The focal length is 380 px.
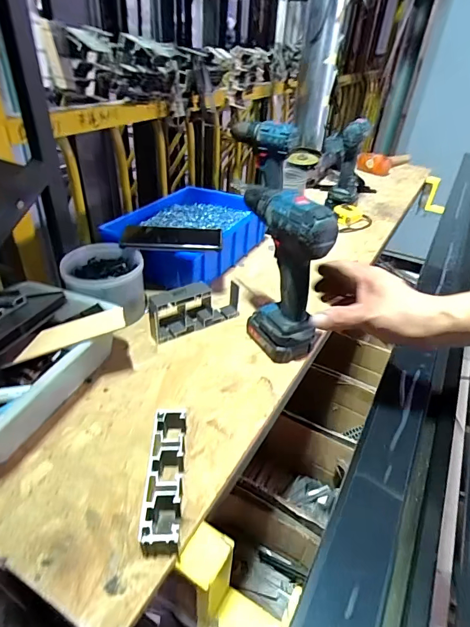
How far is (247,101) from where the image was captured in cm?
120.4

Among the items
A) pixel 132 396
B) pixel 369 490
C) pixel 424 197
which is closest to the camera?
pixel 369 490

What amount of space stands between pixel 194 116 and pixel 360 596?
40.80 inches

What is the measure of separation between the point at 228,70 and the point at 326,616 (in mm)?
1145

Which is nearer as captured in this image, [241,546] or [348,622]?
[348,622]

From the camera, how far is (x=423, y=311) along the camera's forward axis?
389mm

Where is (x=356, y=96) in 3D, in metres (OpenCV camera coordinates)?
(0.689, -1.231, 2.162)

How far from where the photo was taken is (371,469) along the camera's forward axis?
1.311 ft

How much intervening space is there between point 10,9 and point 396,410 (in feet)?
2.027

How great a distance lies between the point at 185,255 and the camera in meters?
0.609

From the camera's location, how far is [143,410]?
45.5 cm

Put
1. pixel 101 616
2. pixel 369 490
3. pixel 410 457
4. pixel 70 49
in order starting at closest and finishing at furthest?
pixel 101 616 < pixel 369 490 < pixel 410 457 < pixel 70 49

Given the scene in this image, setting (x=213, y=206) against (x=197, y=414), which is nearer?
(x=197, y=414)

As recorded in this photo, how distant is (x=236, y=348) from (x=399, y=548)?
300 millimetres

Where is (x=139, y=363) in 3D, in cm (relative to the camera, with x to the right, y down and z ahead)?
(-13.0, 6.8, 52.2)

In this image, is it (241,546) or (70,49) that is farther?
(241,546)

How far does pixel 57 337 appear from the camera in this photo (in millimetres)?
454

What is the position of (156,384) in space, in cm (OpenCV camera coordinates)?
(-10.1, 9.2, 49.1)

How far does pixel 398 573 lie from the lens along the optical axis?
13.40 inches

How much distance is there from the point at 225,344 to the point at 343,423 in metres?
0.706

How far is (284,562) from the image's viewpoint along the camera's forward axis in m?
0.842

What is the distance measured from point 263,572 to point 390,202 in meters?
1.012

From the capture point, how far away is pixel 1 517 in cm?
34.8
